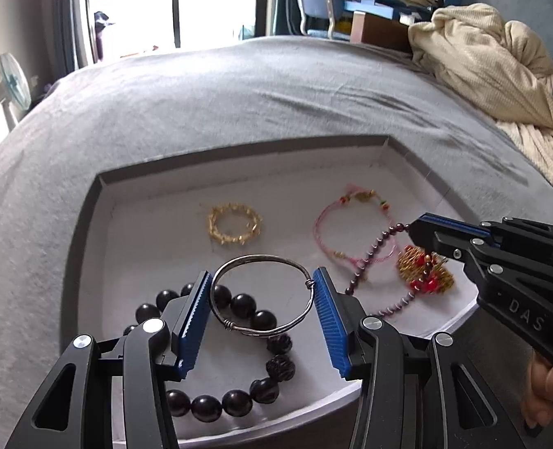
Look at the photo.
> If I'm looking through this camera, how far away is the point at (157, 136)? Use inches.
Approximately 10.6 inches.
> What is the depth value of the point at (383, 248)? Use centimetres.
It's 18.2 centimetres away.
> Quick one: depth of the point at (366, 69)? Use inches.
About 24.8 inches.
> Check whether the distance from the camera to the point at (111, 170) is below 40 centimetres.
yes
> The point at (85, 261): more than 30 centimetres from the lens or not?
no
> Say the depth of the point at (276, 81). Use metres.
Somewhere near 0.436 metres.
